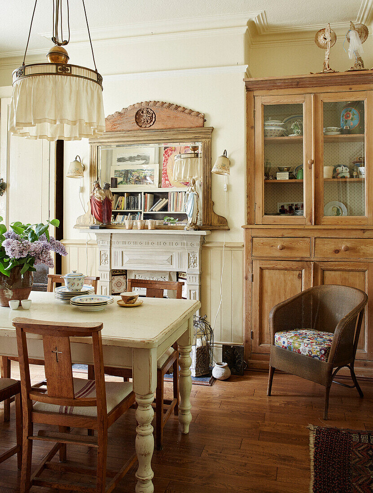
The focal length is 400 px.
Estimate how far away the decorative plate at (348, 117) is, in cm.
335.7
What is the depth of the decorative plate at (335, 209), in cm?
337.5
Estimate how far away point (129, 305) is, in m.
2.31
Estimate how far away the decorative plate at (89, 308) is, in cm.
217.0
